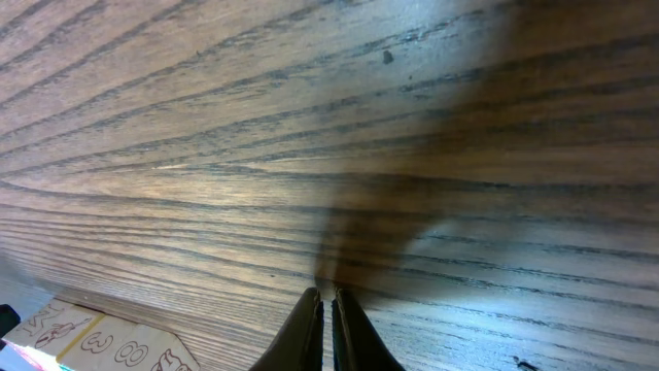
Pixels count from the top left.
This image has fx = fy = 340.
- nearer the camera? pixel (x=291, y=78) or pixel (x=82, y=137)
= pixel (x=291, y=78)
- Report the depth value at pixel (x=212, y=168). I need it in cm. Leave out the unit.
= 8.8
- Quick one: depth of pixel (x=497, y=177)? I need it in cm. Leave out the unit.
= 6.0
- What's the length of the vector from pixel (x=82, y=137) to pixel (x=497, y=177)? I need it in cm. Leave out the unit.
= 11.6
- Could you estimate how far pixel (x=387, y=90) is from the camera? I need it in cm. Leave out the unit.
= 5.9
